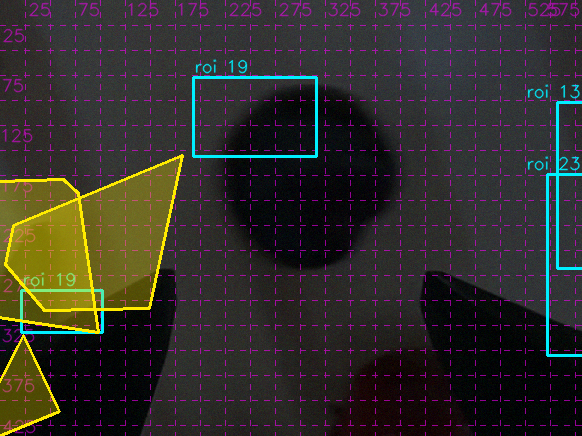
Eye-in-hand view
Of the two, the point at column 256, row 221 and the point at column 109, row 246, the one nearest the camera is the point at column 256, row 221.
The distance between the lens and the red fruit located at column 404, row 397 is 14 cm.
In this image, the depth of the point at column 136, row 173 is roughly 17 cm.
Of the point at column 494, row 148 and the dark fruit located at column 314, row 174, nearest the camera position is the dark fruit located at column 314, row 174.
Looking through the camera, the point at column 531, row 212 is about 16 cm away.
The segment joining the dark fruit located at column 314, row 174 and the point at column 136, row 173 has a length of 8 cm.
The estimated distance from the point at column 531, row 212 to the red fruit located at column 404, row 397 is 8 cm.
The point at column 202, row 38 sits 16 cm from the camera.
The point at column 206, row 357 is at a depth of 18 cm.
